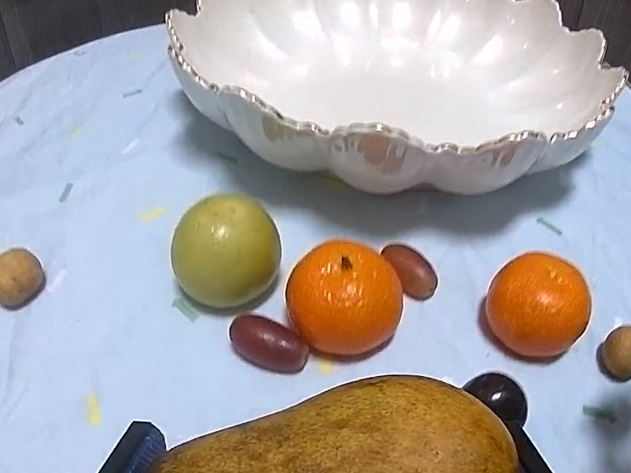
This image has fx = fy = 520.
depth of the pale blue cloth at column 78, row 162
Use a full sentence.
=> In this image, the depth of the pale blue cloth at column 78, row 162 is roughly 28.9 cm.
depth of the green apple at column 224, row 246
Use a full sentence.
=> In this image, the depth of the green apple at column 224, row 246 is roughly 20.0 cm.
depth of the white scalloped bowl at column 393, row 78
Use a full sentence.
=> In this image, the depth of the white scalloped bowl at column 393, row 78 is roughly 34.7 cm.
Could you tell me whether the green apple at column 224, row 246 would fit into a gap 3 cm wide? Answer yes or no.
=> No.
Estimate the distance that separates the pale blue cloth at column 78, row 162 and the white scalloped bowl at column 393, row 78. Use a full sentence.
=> In the real scene, the pale blue cloth at column 78, row 162 and the white scalloped bowl at column 393, row 78 are separated by 22.2 cm, point to point.
